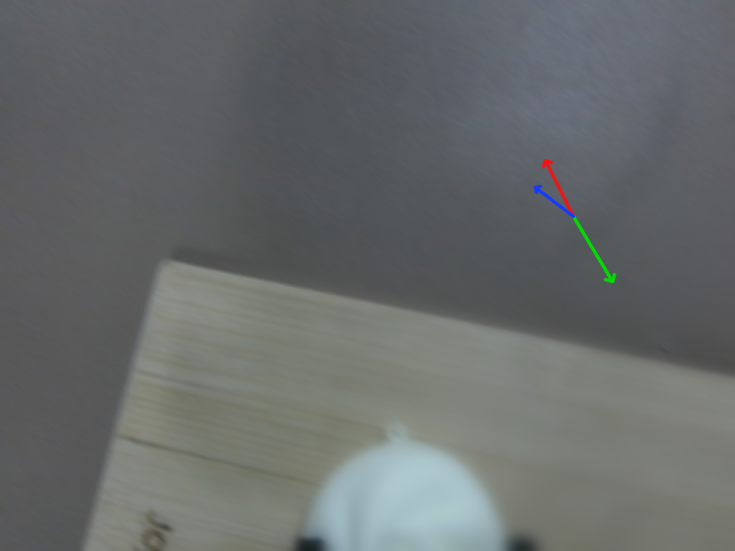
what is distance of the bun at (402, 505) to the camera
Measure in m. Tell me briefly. Its depth is about 0.149 meters.
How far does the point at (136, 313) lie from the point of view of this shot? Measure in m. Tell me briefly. Looks like 0.208 meters.
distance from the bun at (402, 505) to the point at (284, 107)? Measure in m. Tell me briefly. It's about 0.156 meters.
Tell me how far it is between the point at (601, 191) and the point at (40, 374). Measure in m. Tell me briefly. Best guess: 0.229 meters.
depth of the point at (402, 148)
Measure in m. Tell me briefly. Roughly 0.211 meters from the viewpoint.
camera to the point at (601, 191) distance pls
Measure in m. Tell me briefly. About 0.205 meters from the camera.
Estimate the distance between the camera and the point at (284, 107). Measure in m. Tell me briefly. I'd estimate 0.217 meters.
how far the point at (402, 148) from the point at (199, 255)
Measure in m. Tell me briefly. It comes to 0.091 meters.
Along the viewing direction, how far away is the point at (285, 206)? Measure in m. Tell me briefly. I'd estimate 0.211 meters.
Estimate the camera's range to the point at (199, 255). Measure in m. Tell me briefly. Its depth is about 0.210 meters.
